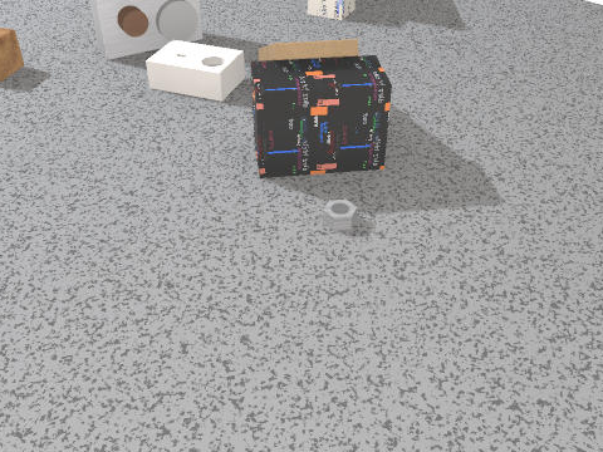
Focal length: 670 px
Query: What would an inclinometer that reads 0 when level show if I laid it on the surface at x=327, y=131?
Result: 90°
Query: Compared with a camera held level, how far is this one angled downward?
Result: 38°
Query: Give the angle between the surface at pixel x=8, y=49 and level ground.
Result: 90°
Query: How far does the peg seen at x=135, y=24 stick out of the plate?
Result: 1.5 cm
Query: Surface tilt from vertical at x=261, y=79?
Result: 89°
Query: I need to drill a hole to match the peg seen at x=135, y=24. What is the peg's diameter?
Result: 2.4 cm
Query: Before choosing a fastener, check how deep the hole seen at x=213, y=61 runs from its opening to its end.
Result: 0.7 cm
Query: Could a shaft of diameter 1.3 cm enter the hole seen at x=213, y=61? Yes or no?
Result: yes
